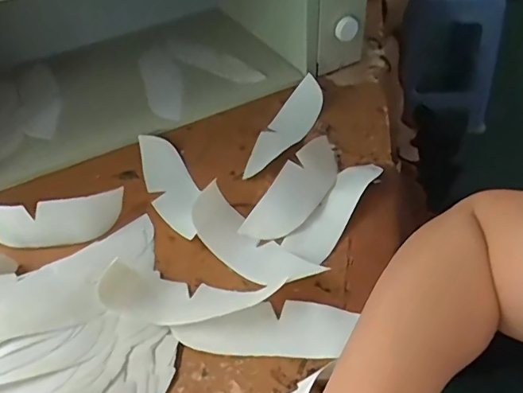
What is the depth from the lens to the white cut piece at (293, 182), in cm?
56.8
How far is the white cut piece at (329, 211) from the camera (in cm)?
56.2
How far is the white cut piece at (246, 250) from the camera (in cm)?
50.7
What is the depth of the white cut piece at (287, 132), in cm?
65.6
